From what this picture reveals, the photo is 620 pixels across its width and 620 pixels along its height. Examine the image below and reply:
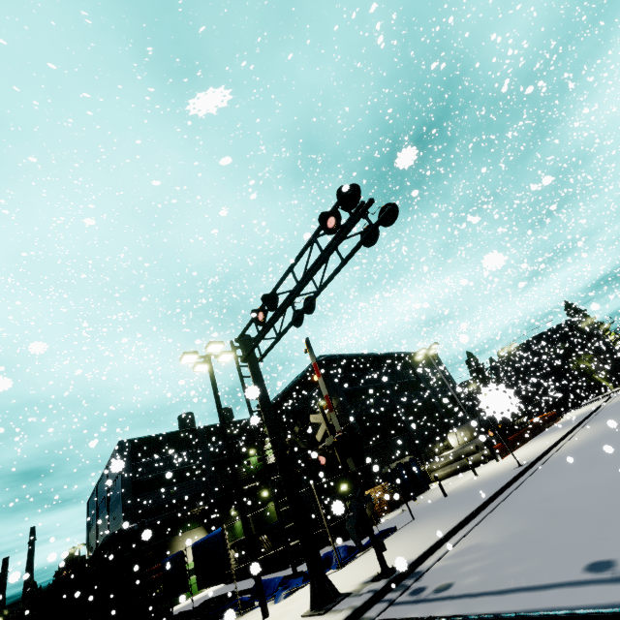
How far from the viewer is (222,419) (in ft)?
43.4

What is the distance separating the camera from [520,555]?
693 cm

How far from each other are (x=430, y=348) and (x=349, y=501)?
14.4 m

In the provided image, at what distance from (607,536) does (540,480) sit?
8.34 meters

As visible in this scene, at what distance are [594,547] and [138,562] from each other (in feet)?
113

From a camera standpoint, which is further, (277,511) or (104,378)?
(104,378)

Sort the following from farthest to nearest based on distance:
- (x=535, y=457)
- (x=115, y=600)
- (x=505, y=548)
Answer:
(x=115, y=600) > (x=535, y=457) > (x=505, y=548)

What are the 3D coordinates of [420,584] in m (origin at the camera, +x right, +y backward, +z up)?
(2.81, -7.85, -6.95)

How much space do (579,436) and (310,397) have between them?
22714 millimetres

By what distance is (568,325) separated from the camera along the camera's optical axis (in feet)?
177

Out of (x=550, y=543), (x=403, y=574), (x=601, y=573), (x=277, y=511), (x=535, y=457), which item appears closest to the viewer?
(x=601, y=573)

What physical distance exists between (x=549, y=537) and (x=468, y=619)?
13.5ft

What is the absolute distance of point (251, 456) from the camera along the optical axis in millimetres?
38969

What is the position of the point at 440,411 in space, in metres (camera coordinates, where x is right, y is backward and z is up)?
(16.59, -39.47, -12.89)

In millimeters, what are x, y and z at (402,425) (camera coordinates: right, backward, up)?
(9653, -32344, -12078)

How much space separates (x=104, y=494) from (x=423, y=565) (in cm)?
4273

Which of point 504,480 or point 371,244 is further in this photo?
point 504,480

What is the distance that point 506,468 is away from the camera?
60.1 feet

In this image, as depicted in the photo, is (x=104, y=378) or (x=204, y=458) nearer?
(x=104, y=378)

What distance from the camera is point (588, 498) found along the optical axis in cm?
852

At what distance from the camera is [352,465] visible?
390 inches

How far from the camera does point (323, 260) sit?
893 centimetres

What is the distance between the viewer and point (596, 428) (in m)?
19.9
